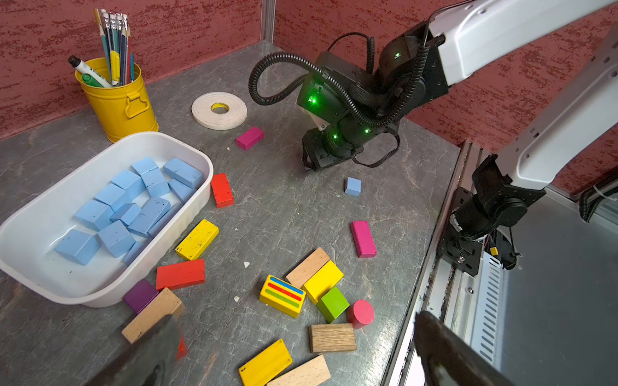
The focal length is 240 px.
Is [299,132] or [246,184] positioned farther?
[299,132]

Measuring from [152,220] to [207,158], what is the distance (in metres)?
0.120

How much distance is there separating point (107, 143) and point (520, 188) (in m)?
0.702

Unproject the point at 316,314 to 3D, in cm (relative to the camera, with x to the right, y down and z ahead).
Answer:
(0.9, 16.3, 34.6)

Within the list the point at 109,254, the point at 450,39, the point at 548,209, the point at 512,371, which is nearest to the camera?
the point at 450,39

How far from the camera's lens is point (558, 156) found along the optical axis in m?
0.328

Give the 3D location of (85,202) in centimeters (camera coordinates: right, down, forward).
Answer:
(-33.6, 1.2, 33.8)

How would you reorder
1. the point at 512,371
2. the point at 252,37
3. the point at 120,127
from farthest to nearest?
the point at 252,37 → the point at 120,127 → the point at 512,371

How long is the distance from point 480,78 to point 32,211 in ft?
2.907

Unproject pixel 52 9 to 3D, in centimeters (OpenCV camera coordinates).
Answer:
(-43.0, -28.8, 37.0)

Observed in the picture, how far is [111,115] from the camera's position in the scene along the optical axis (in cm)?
38.7

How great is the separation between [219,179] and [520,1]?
433mm

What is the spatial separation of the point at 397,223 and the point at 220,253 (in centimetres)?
33.1

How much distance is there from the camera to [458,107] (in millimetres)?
671

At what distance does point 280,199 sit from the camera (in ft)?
1.464

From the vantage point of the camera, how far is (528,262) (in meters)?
0.491

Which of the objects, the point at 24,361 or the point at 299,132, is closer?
the point at 24,361

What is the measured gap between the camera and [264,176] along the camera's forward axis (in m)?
0.470

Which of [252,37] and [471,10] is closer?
[471,10]

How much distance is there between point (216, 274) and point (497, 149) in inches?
30.11

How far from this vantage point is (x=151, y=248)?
0.937ft

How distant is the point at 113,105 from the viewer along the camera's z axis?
37.6cm

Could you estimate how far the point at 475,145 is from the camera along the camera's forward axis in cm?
69.9
